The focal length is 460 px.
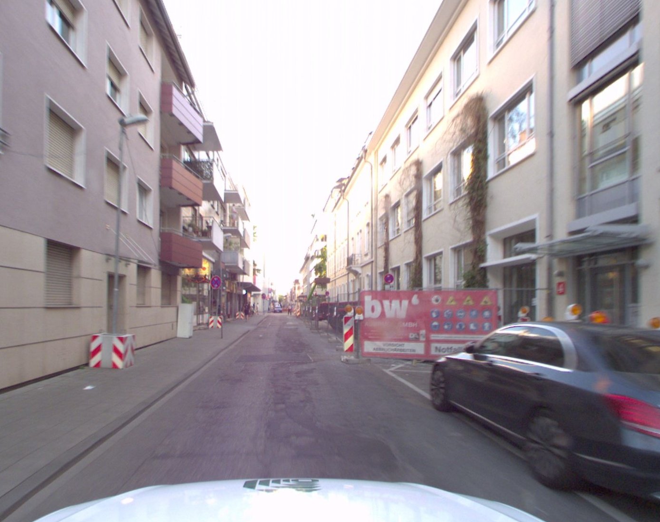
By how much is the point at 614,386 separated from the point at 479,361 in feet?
6.97

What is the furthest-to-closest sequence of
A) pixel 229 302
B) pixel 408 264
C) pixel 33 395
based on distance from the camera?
pixel 229 302 → pixel 408 264 → pixel 33 395

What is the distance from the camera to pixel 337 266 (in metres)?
59.3

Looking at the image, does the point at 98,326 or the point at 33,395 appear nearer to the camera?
the point at 33,395

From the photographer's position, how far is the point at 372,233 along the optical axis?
3623cm

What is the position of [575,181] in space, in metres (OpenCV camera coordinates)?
(5.80, -1.82, 12.20)

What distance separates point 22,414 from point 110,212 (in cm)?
731

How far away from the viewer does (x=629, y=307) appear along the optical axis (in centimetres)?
1017

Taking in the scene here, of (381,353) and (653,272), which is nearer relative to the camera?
(653,272)

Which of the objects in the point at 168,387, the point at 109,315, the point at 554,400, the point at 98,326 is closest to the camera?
the point at 554,400

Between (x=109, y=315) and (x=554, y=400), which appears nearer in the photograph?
(x=554, y=400)

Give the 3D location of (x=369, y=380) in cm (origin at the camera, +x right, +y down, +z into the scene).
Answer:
(77, 248, 967)

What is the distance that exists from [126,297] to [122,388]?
5.73m

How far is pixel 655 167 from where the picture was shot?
9.57 metres

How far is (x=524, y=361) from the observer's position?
4.87m

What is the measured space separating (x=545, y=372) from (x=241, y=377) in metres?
6.92

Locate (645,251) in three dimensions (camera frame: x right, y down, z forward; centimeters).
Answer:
(590, -11, 964)

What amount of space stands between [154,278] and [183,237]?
562 cm

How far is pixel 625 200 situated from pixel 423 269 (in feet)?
43.9

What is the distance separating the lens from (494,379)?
5.23 metres

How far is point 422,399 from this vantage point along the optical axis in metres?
7.81

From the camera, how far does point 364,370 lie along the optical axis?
1130cm

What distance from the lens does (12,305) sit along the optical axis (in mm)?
7329
